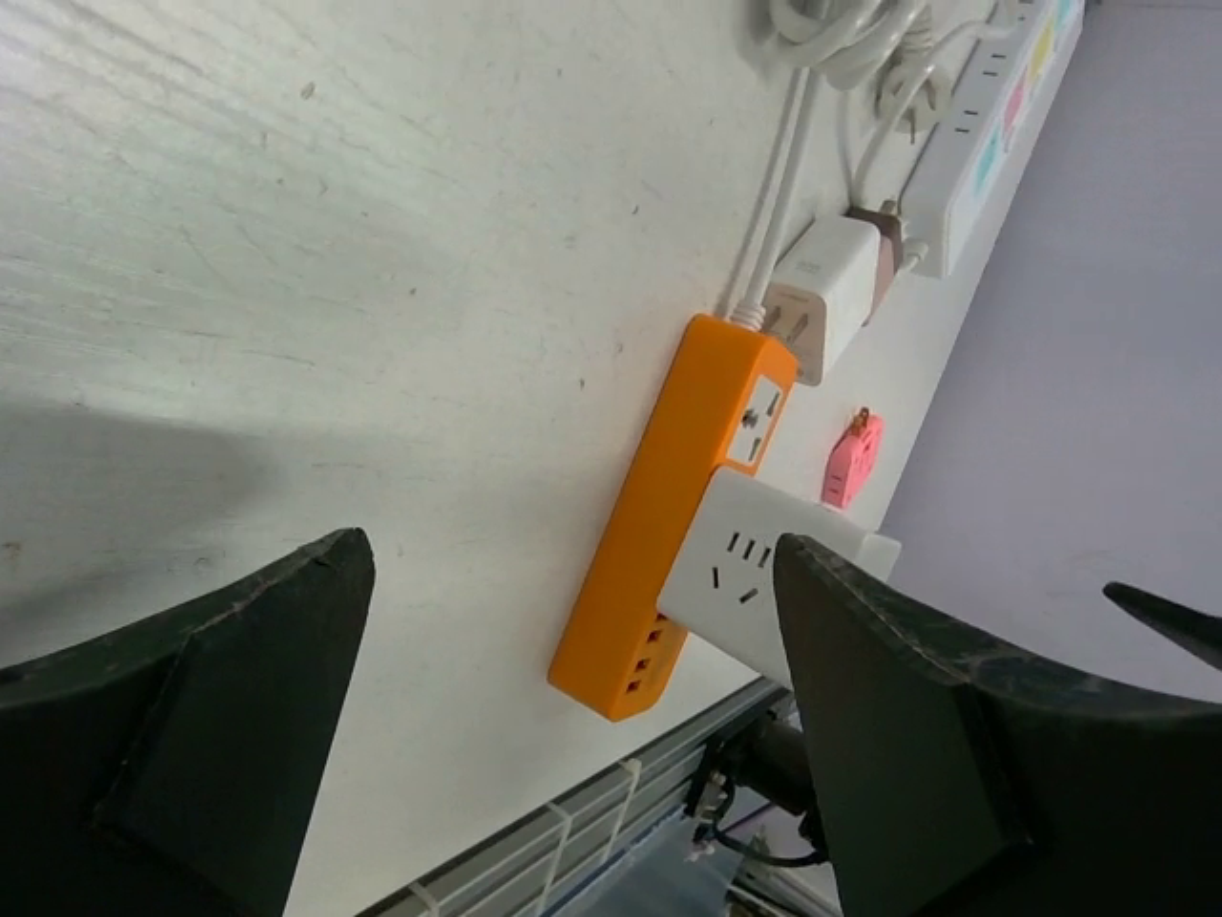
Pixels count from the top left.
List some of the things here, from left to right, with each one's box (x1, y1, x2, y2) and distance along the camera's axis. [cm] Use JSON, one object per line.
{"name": "orange power strip", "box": [548, 315, 798, 720], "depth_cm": 27.4}
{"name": "white plug adapter", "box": [657, 468, 899, 686], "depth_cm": 26.4}
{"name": "white plug adapter", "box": [762, 216, 882, 386], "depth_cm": 30.8}
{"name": "pink plug adapter", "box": [821, 409, 884, 508], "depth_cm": 52.7}
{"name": "white power strip", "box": [901, 0, 1083, 279], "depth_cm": 43.1}

